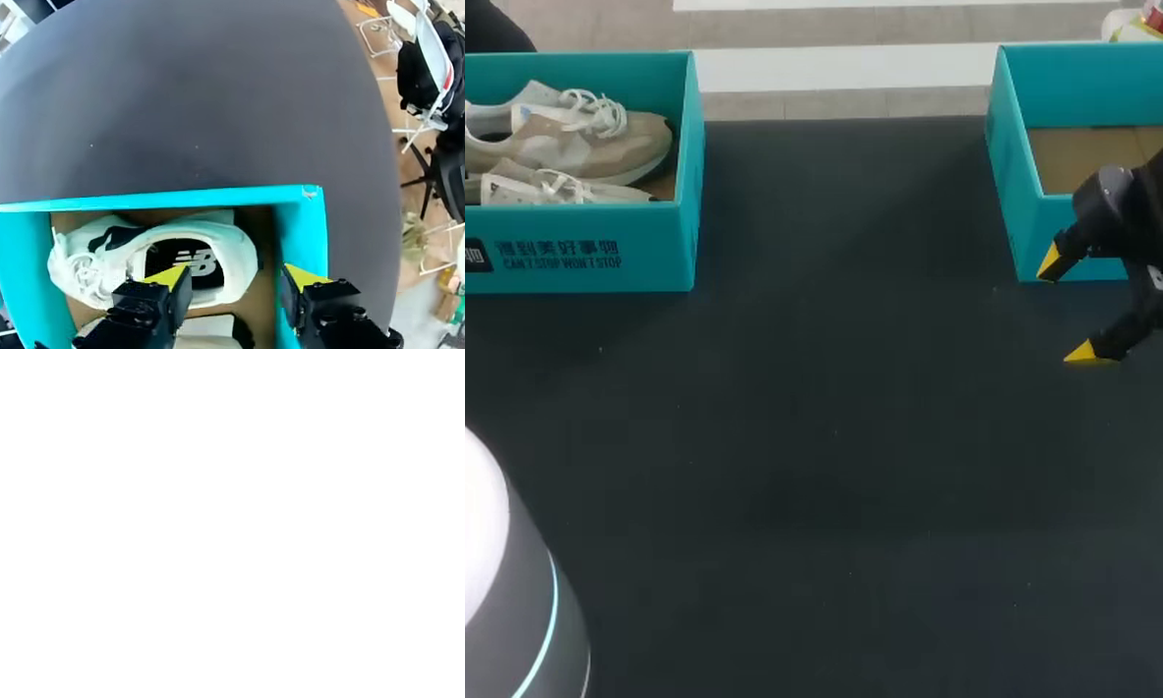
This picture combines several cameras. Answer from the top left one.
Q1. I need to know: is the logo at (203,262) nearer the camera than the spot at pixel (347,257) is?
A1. Yes

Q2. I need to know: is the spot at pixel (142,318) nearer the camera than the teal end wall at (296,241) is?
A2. Yes

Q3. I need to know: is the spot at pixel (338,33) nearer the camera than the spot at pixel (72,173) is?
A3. No

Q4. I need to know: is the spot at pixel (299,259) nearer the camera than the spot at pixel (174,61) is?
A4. Yes

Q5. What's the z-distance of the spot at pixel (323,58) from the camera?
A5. Roughly 29.4 cm

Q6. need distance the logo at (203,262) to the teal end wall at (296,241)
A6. Roughly 9.9 cm

